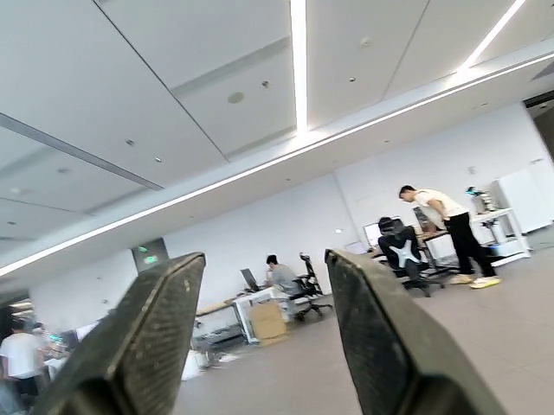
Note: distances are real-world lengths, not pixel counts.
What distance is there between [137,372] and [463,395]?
66 millimetres

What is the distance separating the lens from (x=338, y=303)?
3.42 inches

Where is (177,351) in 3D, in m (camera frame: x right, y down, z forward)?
(-0.026, 0.034, 0.074)

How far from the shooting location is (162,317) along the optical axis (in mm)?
68

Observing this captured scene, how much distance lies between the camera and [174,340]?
2.86 inches

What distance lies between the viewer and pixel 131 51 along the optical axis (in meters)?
1.591

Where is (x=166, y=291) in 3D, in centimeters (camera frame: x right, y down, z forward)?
(-2.8, 1.6, 7.1)

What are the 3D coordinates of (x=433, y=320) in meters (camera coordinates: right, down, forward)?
(0.038, 0.021, 0.061)

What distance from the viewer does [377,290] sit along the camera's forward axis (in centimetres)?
6.7

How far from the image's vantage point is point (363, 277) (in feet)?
0.232

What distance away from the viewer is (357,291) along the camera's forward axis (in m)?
0.072

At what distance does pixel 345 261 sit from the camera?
8.1cm

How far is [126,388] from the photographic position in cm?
5.5
